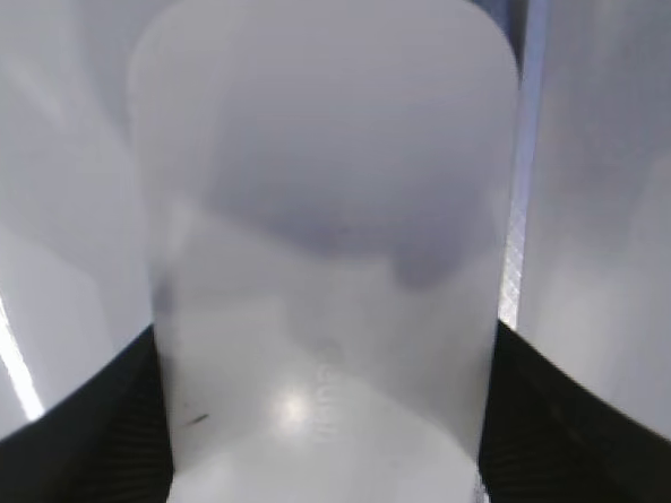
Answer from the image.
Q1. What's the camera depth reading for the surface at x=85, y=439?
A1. 2.9 inches.

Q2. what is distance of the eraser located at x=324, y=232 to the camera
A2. 3.6 inches.

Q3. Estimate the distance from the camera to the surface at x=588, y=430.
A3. 3.0 inches.

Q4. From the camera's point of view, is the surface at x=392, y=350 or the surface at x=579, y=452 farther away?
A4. The surface at x=392, y=350.

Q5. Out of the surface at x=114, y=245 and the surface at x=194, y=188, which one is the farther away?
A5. The surface at x=114, y=245.

